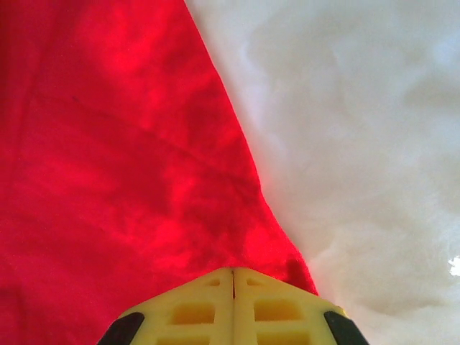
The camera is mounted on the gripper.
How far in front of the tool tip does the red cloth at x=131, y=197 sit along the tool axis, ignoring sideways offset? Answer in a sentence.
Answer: To be level with the red cloth, the gripper must still advance 3.6 centimeters.
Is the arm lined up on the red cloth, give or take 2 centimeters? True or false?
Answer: false
